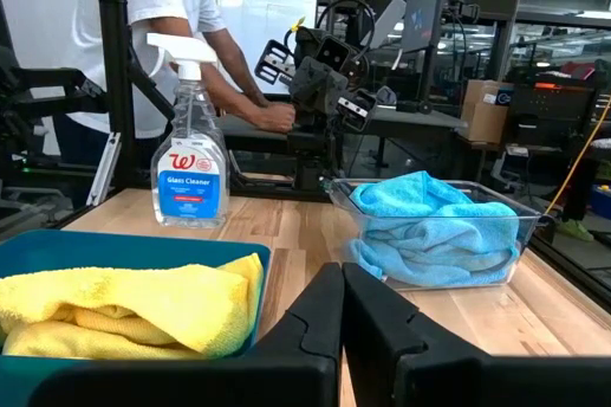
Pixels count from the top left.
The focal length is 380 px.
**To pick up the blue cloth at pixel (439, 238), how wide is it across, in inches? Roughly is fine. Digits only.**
8

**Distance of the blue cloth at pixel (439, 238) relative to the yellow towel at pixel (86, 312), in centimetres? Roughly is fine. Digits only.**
36

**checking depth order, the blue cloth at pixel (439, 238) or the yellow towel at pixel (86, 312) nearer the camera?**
yellow towel

